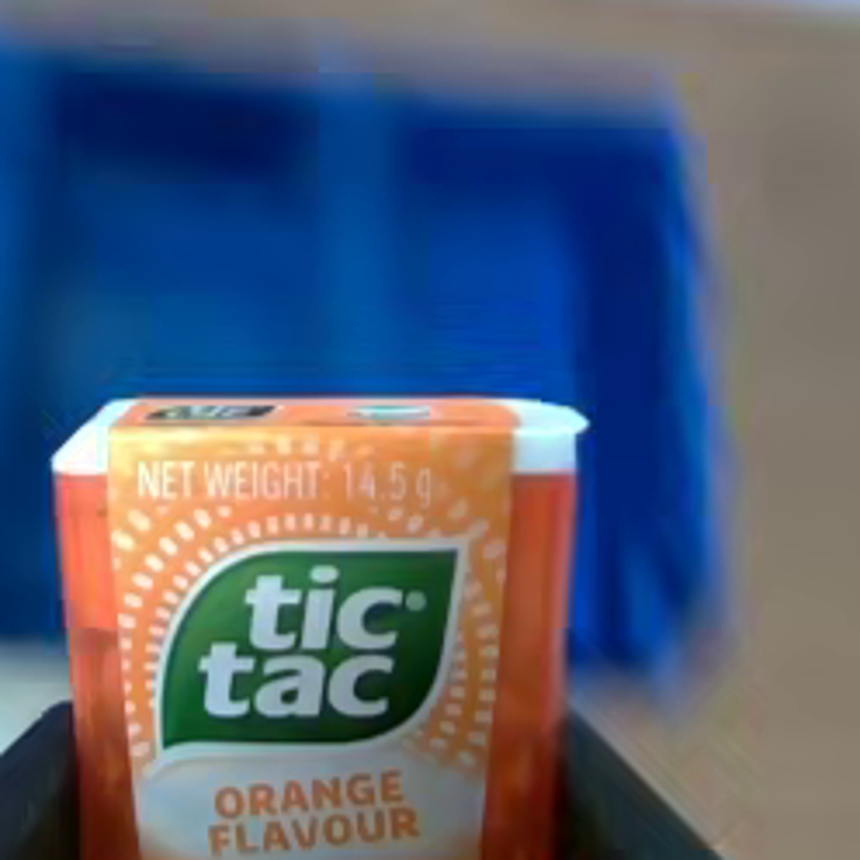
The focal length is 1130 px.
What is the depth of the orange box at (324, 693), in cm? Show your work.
Real span: about 3.3 cm
Opposite edges: (74, 693), (563, 693)
Span in the image = 563 - 74 = 489 px
Distance from the camera = focal length * real span / span in the image = 1130 * 3.3 / 489 = 7.6 cm
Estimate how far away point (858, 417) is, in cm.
36.7
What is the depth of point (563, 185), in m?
0.373
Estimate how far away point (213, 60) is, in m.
0.364
